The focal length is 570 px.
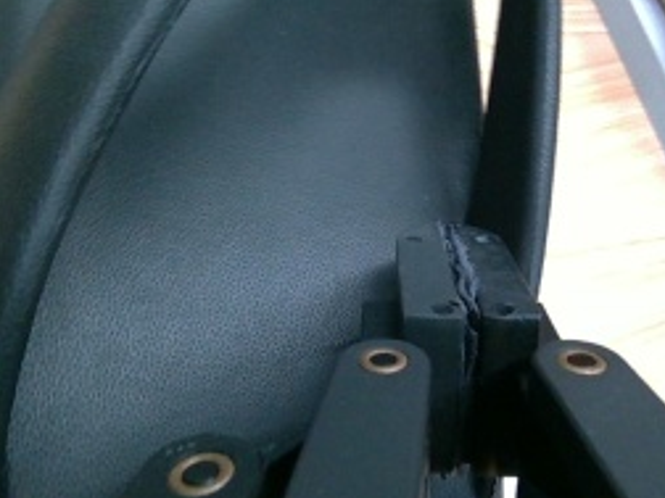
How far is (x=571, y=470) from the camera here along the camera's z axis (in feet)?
0.202

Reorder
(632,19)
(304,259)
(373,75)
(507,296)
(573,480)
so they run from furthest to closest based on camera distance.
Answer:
(632,19)
(373,75)
(304,259)
(507,296)
(573,480)

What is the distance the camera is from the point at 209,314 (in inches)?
4.04

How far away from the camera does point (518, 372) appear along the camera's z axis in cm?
8.1

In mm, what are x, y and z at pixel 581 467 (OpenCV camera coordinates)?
(27, 24, 59)

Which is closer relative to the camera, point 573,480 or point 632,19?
point 573,480

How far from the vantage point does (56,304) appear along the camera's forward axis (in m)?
0.096

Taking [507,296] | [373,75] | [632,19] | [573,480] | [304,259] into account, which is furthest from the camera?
[632,19]

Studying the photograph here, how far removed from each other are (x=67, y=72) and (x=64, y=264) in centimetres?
3.5

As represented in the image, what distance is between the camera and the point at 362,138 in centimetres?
13.6

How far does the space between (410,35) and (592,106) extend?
0.067 metres

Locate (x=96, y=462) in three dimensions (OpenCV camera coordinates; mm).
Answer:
(-36, 33, 91)

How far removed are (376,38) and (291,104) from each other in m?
0.037

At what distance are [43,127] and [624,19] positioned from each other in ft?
0.604

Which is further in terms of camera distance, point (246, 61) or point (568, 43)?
point (568, 43)

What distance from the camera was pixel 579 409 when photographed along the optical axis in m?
0.062

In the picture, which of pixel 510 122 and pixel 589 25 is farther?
pixel 589 25

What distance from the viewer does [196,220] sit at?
0.108 metres

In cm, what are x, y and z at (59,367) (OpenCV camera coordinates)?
(-4.2, 1.9, 9.3)

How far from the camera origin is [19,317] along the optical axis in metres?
0.075

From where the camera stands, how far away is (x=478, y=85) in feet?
0.532

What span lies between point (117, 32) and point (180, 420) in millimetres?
59

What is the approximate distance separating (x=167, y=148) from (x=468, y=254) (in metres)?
0.059
